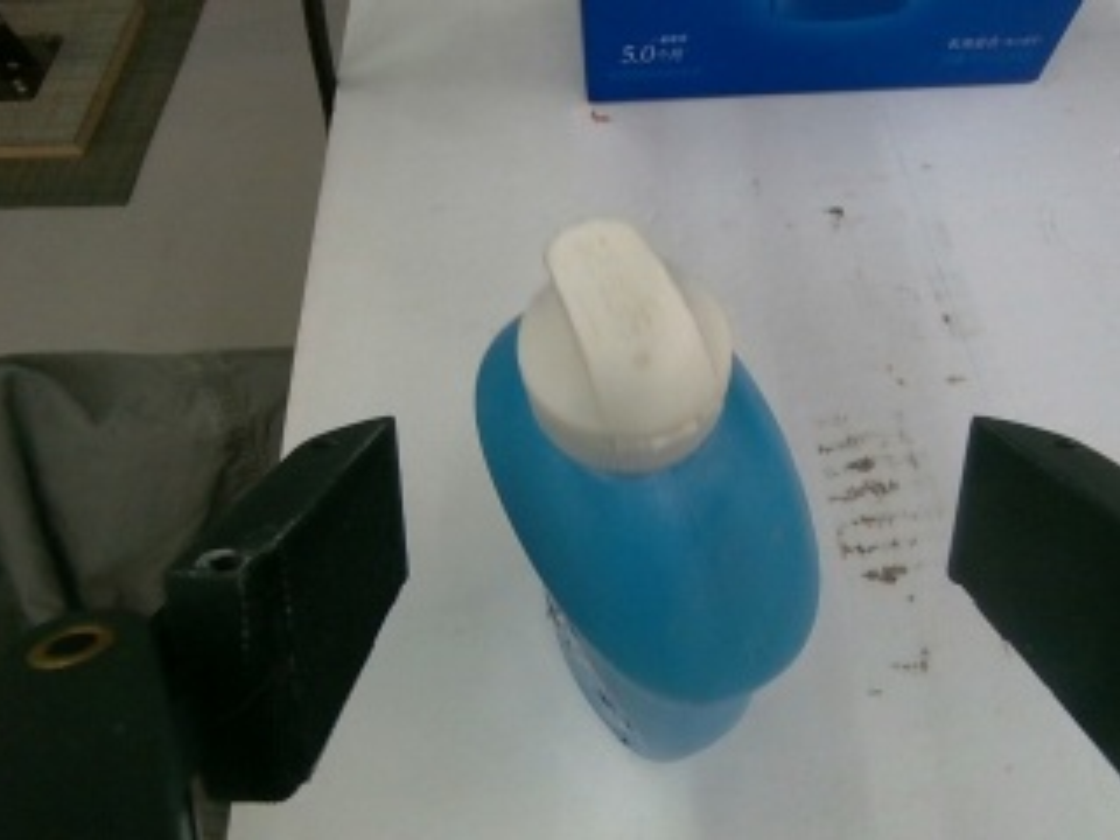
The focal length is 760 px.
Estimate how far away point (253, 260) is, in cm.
123.9
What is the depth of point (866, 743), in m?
0.258
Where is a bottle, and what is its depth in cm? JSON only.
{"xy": [621, 551], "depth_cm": 13.1}
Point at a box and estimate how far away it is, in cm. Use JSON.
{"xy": [666, 47], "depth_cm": 38.0}
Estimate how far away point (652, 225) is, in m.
0.369
